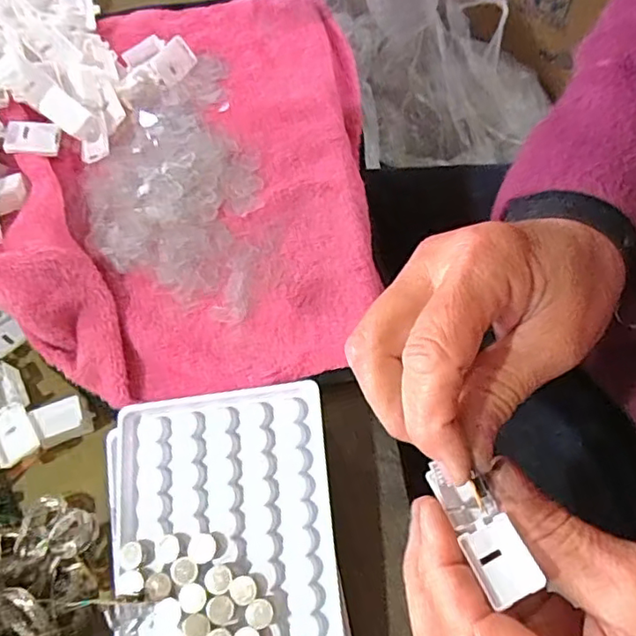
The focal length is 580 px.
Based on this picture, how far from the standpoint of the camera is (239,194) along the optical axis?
0.347 meters

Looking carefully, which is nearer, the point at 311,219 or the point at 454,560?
the point at 454,560

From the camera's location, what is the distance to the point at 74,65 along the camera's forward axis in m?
0.357

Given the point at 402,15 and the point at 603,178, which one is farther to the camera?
the point at 402,15

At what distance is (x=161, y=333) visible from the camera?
321mm

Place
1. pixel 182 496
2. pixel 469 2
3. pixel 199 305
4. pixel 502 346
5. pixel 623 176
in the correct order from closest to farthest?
1. pixel 502 346
2. pixel 623 176
3. pixel 182 496
4. pixel 199 305
5. pixel 469 2

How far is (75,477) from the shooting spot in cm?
30.6

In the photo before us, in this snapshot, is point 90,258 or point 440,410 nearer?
point 440,410

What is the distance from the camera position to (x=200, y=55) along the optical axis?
38.6 cm

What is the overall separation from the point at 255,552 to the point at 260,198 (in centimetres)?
19.3

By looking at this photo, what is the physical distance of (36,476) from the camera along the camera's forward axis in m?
0.307

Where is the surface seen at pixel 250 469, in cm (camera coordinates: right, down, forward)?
(-2.9, 6.9, 27.1)

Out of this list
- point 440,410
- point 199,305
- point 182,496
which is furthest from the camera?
point 199,305

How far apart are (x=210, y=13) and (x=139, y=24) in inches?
1.81

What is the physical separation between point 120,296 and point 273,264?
8.4cm

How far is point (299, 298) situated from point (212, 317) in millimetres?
47

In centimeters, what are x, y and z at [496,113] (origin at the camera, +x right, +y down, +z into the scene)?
(34.4, -39.4, 108.2)

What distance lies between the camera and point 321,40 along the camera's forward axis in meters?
0.394

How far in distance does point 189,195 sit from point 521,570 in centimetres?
26.2

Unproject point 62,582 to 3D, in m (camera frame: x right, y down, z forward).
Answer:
(-0.113, 0.119, 0.279)

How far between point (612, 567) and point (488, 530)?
41mm

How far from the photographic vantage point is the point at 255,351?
1.025ft

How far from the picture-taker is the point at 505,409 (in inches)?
8.30
